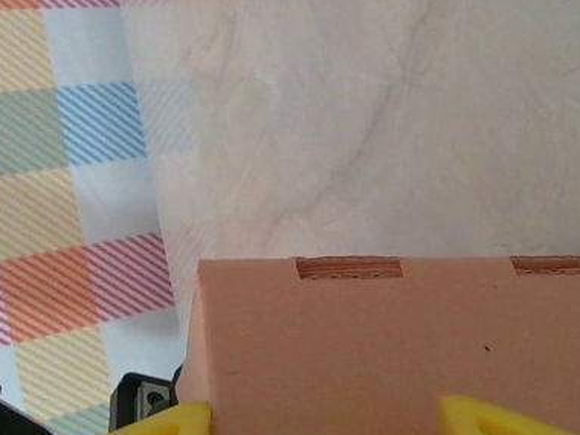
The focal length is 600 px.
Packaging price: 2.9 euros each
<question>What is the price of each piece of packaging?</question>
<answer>Each piece of packaging costs 2.9 euros.</answer>
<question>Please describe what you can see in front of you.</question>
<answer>A plain brown cardboard item with slots along its top edge fills the lower part of the view, with yellow gripper tips in front of it. Behind it is a pale, creased, partly see-through sheet, and a colourful checked cloth shows on the left. Some black parts are visible at the lower left.</answer>
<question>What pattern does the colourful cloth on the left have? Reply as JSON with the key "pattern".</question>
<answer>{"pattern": "checked, with diagonally striped squares"}</answer>
<question>Camera distance of the spot at pixel (440, 170)? Roughly is fine. Spell it out.</question>
<answer>one hundred ninety-three millimetres</answer>
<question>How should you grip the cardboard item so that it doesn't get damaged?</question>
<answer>Gently, without crushing it</answer>
<question>So how far away from us is the spot at pixel (251, 153) in this picture? Roughly is fine. Spell it out.</question>
<answer>three hundred fifty-three millimetres</answer>
